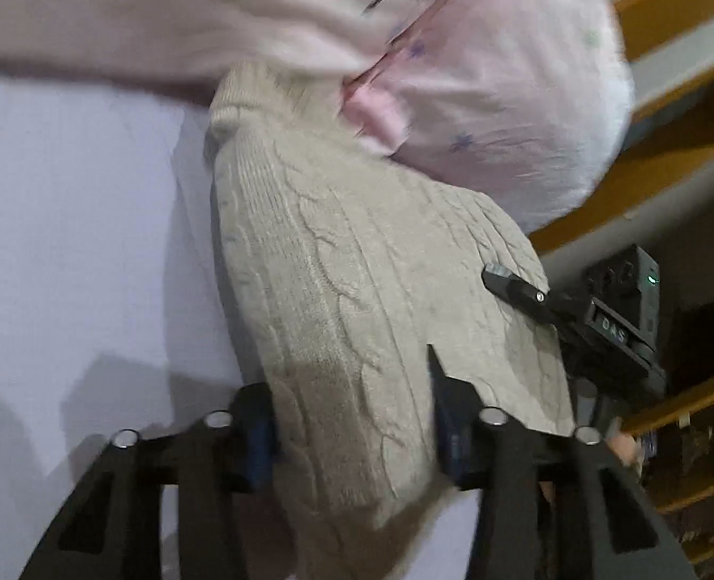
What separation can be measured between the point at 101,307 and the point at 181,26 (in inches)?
5.11

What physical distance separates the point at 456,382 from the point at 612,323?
126 millimetres

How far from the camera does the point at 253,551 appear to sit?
9.4 centimetres

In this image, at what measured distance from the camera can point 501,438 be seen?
6.8cm

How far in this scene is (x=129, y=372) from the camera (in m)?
0.09

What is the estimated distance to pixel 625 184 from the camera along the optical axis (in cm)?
102.9

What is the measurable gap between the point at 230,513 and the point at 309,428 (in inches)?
1.25

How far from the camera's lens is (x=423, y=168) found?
0.33m

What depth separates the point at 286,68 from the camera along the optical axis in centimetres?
16.8

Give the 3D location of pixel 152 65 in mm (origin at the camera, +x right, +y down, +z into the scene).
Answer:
(-102, -111, 131)

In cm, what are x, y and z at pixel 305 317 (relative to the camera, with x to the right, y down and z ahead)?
(-1.3, 0.7, 9.0)

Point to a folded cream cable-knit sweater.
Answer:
[353, 310]

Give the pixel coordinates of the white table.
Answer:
[49,246]

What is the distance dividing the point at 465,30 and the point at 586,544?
0.983ft

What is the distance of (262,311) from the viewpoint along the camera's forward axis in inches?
3.64

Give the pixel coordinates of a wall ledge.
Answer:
(689, 102)

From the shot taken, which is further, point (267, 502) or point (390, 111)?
point (390, 111)

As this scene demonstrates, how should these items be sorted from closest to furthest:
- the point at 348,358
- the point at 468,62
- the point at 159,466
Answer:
the point at 159,466, the point at 348,358, the point at 468,62

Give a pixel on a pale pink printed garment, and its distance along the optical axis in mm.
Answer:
[492,102], 263 mm

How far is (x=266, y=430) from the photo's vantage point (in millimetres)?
77

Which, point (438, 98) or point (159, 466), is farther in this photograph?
point (438, 98)
